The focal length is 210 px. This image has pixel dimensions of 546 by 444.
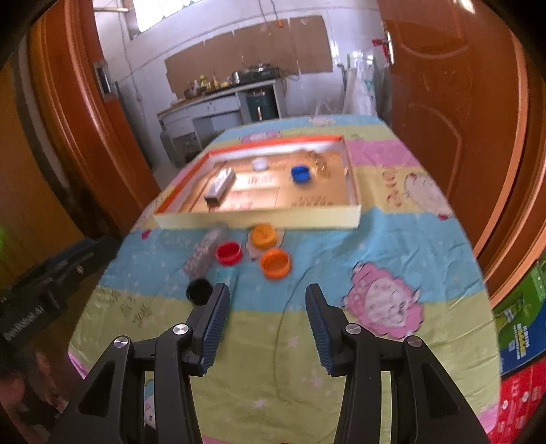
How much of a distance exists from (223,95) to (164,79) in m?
1.127

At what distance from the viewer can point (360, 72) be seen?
3.273ft

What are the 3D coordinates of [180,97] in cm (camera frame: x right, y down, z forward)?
(-105.2, -160.6, 193.8)

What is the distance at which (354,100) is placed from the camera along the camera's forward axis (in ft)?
3.820

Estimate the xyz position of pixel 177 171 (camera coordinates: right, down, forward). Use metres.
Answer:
(-1.099, -0.751, 2.281)

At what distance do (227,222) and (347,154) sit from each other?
22.2cm

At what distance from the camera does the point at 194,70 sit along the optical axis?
169.6 cm

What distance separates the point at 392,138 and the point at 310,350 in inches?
19.38

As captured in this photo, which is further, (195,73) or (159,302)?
(195,73)

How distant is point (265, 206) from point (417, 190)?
0.235 meters

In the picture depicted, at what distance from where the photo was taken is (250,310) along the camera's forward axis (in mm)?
190

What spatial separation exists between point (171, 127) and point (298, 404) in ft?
7.426

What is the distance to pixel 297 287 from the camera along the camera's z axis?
19.7cm

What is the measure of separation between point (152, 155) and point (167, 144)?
26.98 inches

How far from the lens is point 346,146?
32.2 cm

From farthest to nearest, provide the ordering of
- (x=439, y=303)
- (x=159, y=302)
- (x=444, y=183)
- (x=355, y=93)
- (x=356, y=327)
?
(x=355, y=93), (x=444, y=183), (x=159, y=302), (x=439, y=303), (x=356, y=327)

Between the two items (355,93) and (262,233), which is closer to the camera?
(262,233)

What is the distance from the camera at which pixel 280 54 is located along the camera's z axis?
1.499 metres

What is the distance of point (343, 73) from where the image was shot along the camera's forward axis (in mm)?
1505

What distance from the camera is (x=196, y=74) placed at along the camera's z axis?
1726mm

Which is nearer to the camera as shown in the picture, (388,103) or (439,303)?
(439,303)

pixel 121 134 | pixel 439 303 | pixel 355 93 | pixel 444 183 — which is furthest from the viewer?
pixel 355 93

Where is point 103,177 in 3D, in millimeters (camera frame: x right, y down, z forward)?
(-302, -103, 284)
